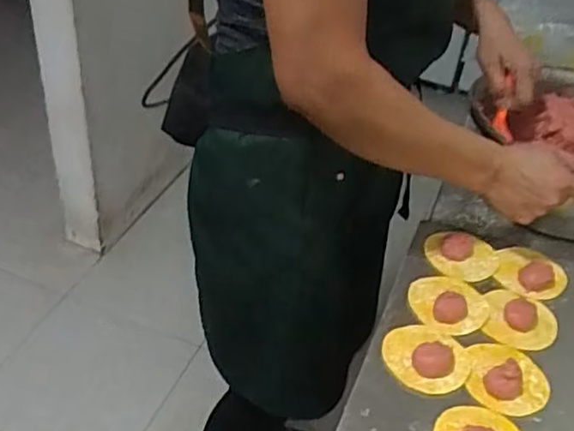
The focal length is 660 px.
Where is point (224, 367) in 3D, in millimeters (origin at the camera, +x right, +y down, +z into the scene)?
(-92, 222, 964)

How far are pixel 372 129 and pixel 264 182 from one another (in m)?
0.17

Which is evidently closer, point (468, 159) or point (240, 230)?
point (468, 159)

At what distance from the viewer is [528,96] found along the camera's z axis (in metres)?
0.77

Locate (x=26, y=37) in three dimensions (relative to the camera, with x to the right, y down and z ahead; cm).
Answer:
(-69.0, -47.2, 175.0)

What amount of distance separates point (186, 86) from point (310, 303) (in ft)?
1.06

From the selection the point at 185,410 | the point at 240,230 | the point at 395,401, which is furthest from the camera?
the point at 185,410

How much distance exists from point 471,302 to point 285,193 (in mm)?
236

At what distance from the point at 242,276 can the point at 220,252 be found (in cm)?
4.6

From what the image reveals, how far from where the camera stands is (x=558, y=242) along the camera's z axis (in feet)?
2.62

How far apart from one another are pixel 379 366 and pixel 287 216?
0.22 meters

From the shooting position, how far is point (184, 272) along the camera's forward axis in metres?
1.86

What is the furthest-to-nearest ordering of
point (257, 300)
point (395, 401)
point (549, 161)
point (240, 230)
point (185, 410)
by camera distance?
point (185, 410)
point (257, 300)
point (240, 230)
point (549, 161)
point (395, 401)

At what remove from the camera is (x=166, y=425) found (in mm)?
1521

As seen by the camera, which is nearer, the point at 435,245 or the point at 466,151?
the point at 466,151

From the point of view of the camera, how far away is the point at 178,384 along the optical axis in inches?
61.63

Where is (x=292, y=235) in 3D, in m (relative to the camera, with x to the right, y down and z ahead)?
(0.006, 0.024, 0.799)

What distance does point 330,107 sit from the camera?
0.59 meters

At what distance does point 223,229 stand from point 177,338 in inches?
36.91

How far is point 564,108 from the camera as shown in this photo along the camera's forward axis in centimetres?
77.8

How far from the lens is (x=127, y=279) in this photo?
1.82 metres

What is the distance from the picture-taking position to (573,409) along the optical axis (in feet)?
2.03

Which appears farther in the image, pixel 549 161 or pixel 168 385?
pixel 168 385
